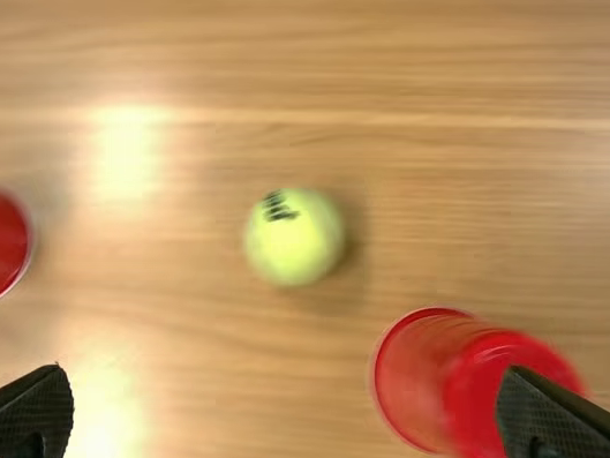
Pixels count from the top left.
Question: When you look at this photo, can you tell me which of the two, the spot at pixel <196, 399> or the spot at pixel <98, 64>, is positioned farther away from the camera that took it?
Answer: spot at pixel <98, 64>

Question: Could you estimate how far the yellow-green tennis ball at <292, 235> is from the camera (centimeters)?
Answer: 26.9

Question: Checking: how far is the spot at pixel <102, 72> from my camera right now (centimeters)?
Answer: 36.6

Question: The spot at pixel <531, 222> is how far from the camera (centimeters)?
Answer: 33.3

